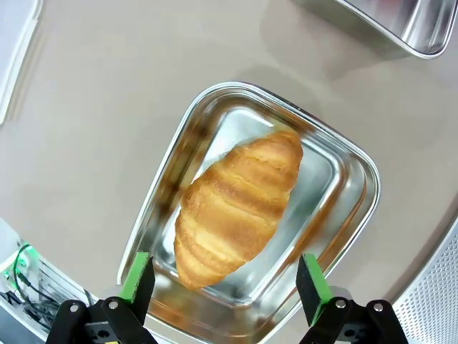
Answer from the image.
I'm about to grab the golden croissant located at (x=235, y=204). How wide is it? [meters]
0.065m
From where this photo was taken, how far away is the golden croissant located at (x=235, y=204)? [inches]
6.5in
